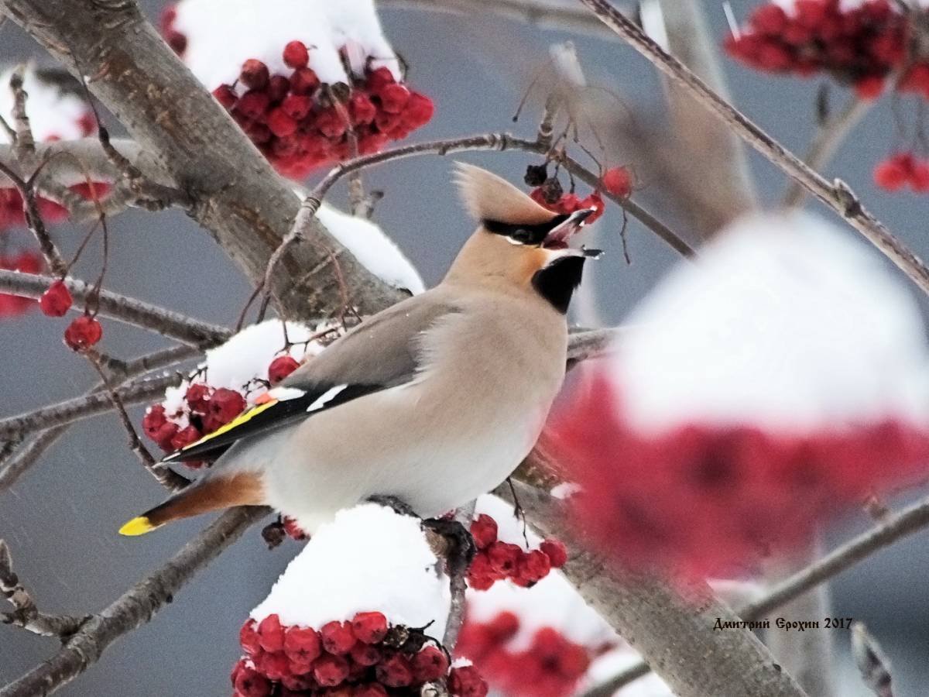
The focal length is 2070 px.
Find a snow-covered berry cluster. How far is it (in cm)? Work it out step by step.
Pixel: (231, 381)
Edge pixels: (149, 437), (334, 325)
Span in pixels = √((334 - 149)² + (437 - 325)²) = 216 px
Actual span ≈ 7.2 cm
Depth = focal length × actual span / span in pixels = 2070 × 7.2 / 216 = 69.0 cm
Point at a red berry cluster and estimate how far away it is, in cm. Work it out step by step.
Pixel: (314, 110)
Edge pixels: (169, 42), (423, 125)
Span in pixels = √((423 - 169)² + (125 - 42)²) = 267 px
Actual span ≈ 10.3 cm
Depth = focal length × actual span / span in pixels = 2070 × 10.3 / 267 = 79.9 cm
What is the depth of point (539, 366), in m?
0.721
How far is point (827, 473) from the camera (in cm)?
46.0
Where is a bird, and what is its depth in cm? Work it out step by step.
Pixel: (413, 386)
Edge pixels: (127, 534), (595, 252)
Span in pixels = √((595 - 127)² + (534 - 252)²) = 546 px
Actual span ≈ 18.5 cm
Depth = focal length × actual span / span in pixels = 2070 × 18.5 / 546 = 70.1 cm
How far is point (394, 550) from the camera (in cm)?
56.8
